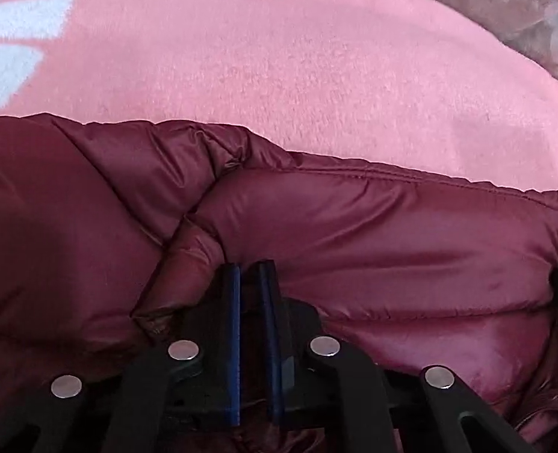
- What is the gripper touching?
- Apparently the maroon padded fabric.
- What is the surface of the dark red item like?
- It is smooth and slightly shiny, with stitched seams, puffy sections and creases.
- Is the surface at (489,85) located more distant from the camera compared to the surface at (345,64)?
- Yep.
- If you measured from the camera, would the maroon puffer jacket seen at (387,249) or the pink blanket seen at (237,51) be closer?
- The maroon puffer jacket.
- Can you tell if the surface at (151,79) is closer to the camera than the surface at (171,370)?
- Nope.
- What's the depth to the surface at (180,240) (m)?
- 0.106 m.
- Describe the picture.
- A black two-fingered gripper is at a maroon padded garment, which lies on a soft pink fabric surface.
